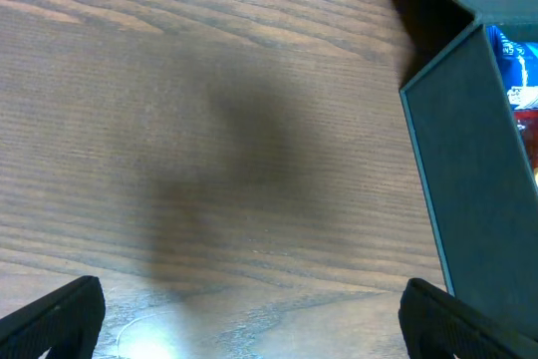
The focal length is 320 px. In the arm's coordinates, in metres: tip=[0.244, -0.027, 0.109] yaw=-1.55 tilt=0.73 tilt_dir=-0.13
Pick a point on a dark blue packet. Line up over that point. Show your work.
Dark blue packet: pixel (531, 65)
Where the gripper would land: (222, 279)
Offset right in the image ≈ 0.183 m
Offset up in the image ≈ 0.131 m
Image right, in the arm's axes = (cos(yaw), sin(yaw)) = (cos(-1.55), sin(-1.55)) = (0.021, -1.000)
Image up, in the arm's axes = (-sin(yaw), cos(yaw)) = (1.000, 0.021)
Move = offset right × image right + offset up × image up = 0.183 × (0.021, -1.000) + 0.131 × (1.000, 0.021) = (0.135, -0.180) m
Goal = tip + move = (0.244, -0.027) + (0.135, -0.180) = (0.379, -0.207) m
Distance to move = √(0.135² + (-0.180)²) = 0.225 m
Lined up before the move (within 0.02 m)? 0.225 ≥ 0.02, so no
